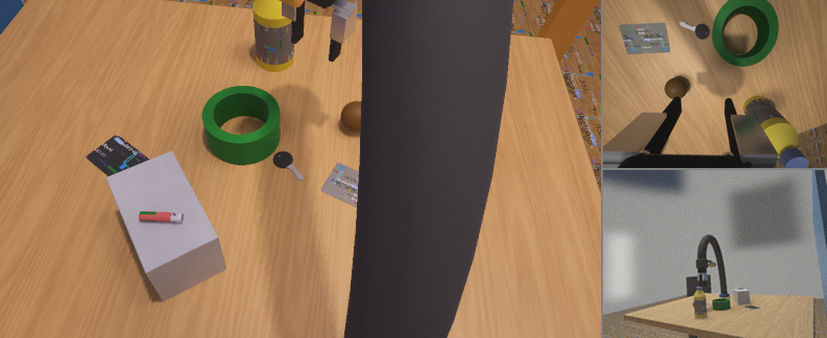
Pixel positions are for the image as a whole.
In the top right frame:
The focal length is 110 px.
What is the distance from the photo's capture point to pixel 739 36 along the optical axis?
0.228 meters

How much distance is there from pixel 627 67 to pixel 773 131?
0.977 feet

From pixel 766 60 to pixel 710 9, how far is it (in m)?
0.150

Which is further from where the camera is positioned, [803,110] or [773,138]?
[803,110]

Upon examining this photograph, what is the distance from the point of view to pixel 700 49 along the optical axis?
9.19 inches

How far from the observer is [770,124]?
0.181 m

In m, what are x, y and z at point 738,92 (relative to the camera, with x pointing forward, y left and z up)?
(0.267, -0.055, -0.018)

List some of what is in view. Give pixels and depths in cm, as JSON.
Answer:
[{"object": "card", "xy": [645, 38], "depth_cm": 22.2}, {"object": "ball", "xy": [676, 88], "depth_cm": 21.4}, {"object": "key", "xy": [697, 30], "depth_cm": 21.9}, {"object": "bottle", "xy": [777, 132], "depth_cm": 17.1}]

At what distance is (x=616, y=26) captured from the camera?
215 mm

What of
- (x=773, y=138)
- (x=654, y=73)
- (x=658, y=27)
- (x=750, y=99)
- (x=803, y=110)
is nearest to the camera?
(x=773, y=138)

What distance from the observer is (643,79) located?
0.249 m

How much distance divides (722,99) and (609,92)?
25.5 centimetres

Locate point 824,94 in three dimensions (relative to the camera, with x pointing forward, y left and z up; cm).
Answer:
(27.8, -26.5, -2.5)

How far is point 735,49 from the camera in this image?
0.236 m

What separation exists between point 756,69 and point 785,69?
6.4cm

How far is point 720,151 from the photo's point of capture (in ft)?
1.065

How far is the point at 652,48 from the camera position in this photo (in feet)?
0.751

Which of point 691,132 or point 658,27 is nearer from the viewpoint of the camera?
point 658,27
